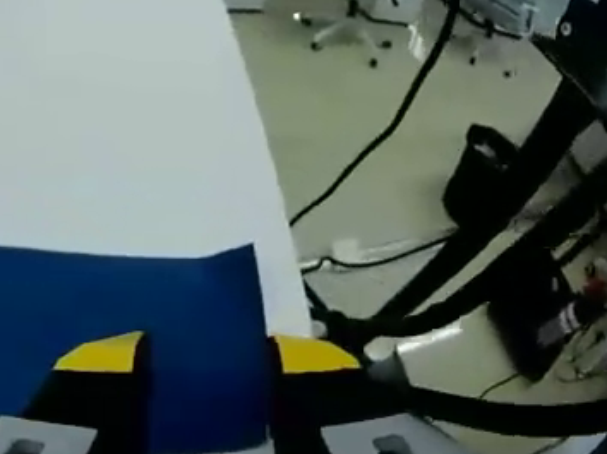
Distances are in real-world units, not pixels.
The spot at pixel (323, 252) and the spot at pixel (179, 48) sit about 90.5 cm from each other.
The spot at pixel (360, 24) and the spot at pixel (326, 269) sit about 182.9 cm from each other.
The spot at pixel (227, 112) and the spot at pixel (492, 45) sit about 330.5 cm from each other.
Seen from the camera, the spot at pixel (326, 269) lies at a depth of 109.9 cm.
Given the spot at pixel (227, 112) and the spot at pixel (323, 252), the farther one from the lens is the spot at pixel (323, 252).
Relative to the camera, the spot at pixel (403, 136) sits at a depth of 153.6 cm.
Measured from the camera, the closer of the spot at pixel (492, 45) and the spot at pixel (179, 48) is the spot at pixel (179, 48).
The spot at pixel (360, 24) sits 215.8 cm from the camera.
